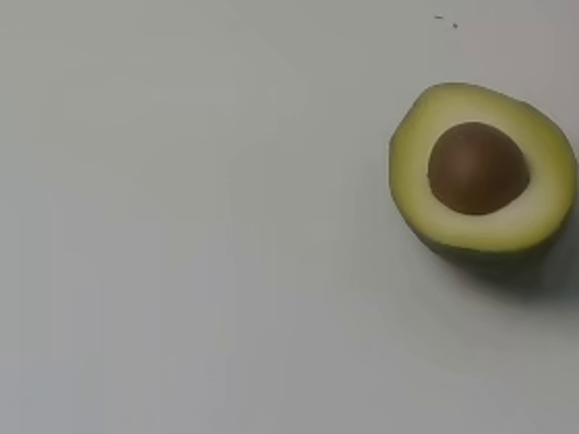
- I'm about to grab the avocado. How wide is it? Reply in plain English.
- Close to 6.4 cm.
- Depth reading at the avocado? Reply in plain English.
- 41.0 cm or so.
